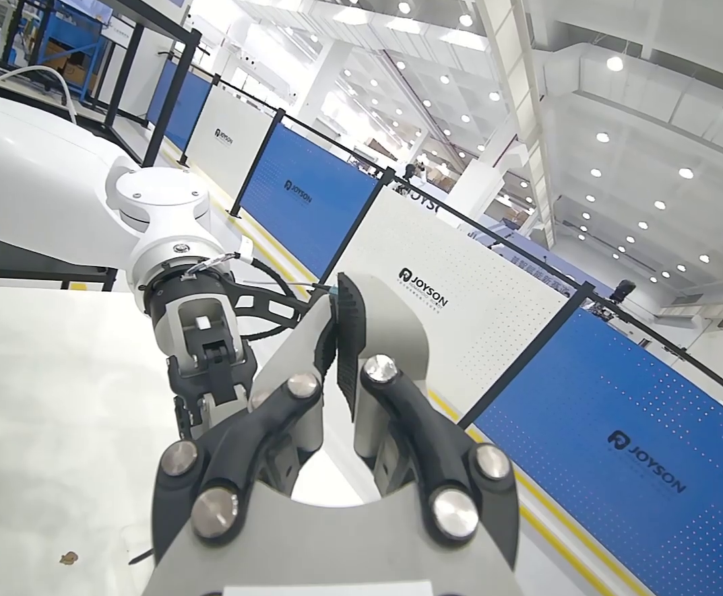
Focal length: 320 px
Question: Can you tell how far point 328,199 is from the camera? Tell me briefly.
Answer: Maybe 1.54 m.

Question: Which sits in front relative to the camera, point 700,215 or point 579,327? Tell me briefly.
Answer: Closer: point 579,327

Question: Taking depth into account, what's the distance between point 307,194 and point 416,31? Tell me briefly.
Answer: I get 2.33 m.

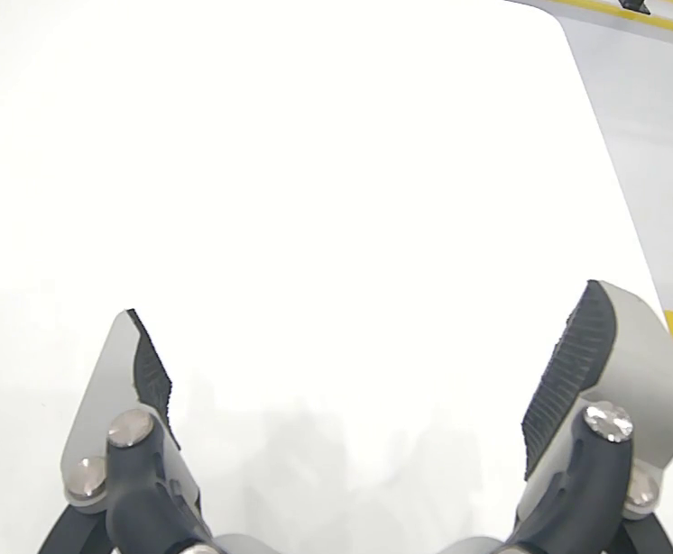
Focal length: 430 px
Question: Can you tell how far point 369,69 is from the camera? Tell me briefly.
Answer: Maybe 0.33 m.

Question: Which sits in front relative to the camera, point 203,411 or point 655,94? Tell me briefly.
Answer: Closer: point 203,411

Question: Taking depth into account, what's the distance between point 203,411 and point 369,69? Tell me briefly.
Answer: I get 0.27 m.

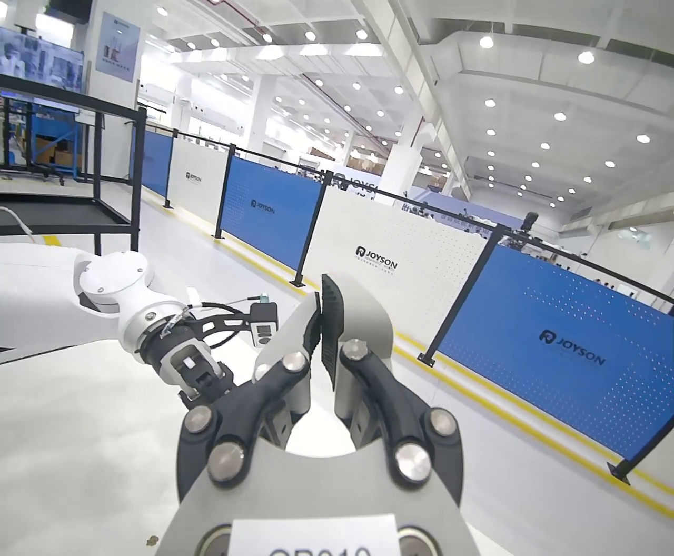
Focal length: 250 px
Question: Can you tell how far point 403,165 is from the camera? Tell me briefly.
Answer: Maybe 3.41 m.

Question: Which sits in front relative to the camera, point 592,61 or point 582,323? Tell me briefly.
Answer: Closer: point 582,323

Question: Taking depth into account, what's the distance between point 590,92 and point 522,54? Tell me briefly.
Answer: I get 0.86 m.

